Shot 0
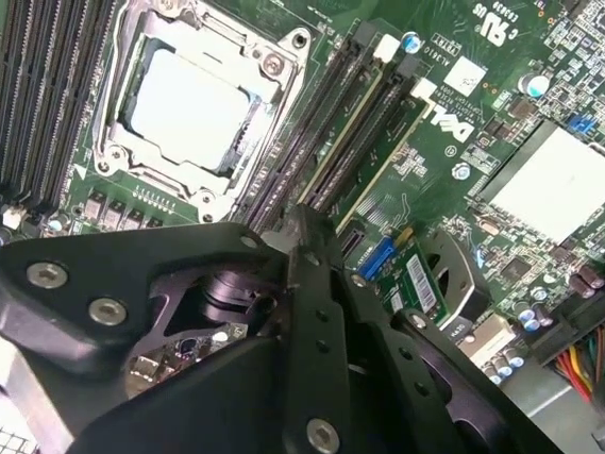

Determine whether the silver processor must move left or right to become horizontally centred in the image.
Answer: Right.
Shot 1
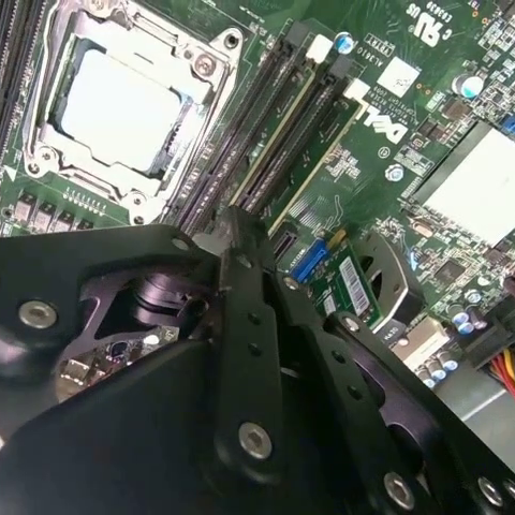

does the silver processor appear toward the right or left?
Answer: Left.
